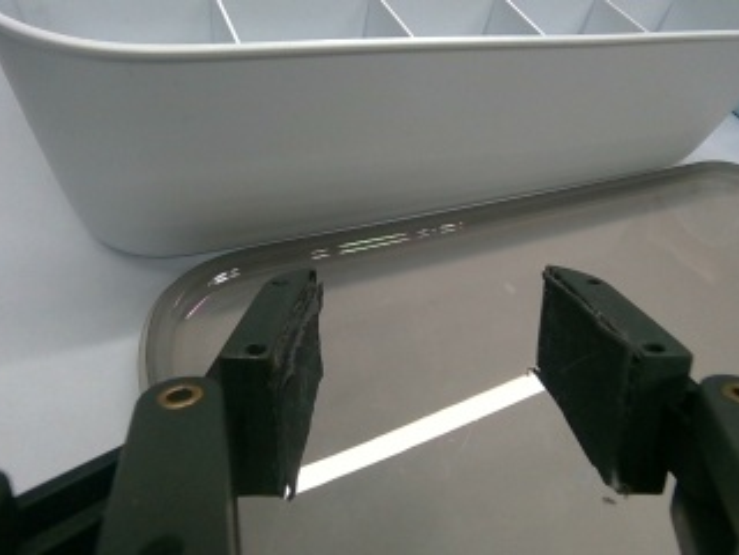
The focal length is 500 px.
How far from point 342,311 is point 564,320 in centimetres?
9.0

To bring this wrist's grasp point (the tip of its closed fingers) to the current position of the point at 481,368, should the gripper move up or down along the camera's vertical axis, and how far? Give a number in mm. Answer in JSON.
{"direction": "down", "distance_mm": 23}

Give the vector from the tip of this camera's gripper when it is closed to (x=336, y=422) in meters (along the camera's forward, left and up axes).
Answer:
(0.032, 0.022, -0.034)

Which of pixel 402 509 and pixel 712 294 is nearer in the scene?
pixel 402 509

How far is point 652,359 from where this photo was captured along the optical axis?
69mm

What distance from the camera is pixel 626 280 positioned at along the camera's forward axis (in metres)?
0.203

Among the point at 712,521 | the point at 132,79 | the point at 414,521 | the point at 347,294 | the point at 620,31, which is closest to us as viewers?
the point at 712,521

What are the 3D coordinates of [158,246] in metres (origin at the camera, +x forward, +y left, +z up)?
(0.161, 0.067, 0.010)

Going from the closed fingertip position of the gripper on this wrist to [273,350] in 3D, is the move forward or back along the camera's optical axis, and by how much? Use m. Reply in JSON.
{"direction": "back", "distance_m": 0.040}

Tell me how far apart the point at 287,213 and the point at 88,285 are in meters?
0.066

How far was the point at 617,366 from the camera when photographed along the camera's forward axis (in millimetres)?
75

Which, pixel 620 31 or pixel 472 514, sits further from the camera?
pixel 620 31

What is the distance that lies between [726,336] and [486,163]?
0.118m

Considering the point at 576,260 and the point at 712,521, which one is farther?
the point at 576,260

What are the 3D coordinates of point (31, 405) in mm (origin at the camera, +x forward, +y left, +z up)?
(134, 89, -34)

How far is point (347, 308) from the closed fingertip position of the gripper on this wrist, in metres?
0.060

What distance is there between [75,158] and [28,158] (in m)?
0.077

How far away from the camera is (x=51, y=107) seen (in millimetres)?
117

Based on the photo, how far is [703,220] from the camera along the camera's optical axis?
0.777ft

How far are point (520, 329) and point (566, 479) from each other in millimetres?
52

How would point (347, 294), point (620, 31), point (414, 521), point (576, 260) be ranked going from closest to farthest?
point (414, 521) < point (347, 294) < point (576, 260) < point (620, 31)

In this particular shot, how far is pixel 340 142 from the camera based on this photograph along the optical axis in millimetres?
148

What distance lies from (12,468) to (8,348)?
35 millimetres

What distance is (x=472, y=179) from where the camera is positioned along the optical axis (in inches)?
7.50

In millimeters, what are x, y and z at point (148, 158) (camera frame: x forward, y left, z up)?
(129, 56, 31)

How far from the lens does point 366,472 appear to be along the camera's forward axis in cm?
13.8

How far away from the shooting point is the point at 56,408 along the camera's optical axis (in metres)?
0.134
